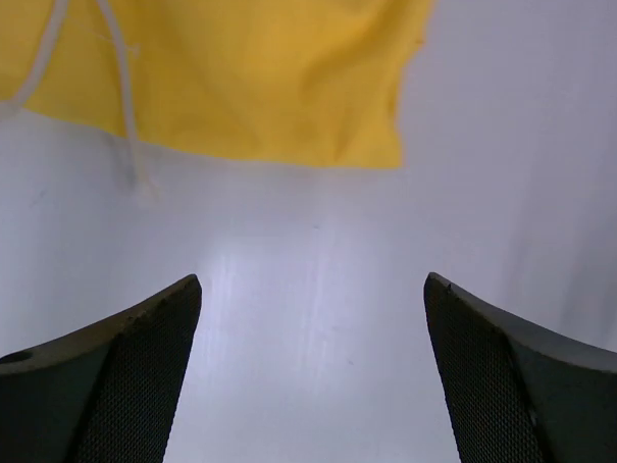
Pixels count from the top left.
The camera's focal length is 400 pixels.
For the spot at pixel [278, 322] versus the spot at pixel [580, 272], closer to the camera is the spot at pixel [278, 322].
As the crow flies, the spot at pixel [273, 21] to the spot at pixel [480, 461] is 22 cm.
The spot at pixel [297, 272] sits 29 cm from the camera.
The vector from the spot at pixel [237, 259] to the spot at pixel [580, 272] has a length of 32 cm.
Checking the spot at pixel [237, 259] against the spot at pixel [480, 461], the one with less depth is the spot at pixel [480, 461].
As the crow flies, the spot at pixel [278, 322] to the spot at pixel [297, 272] is 4 cm.
Between the spot at pixel [273, 21] and the spot at pixel [477, 54], the nearer to the camera turns out to be the spot at pixel [273, 21].
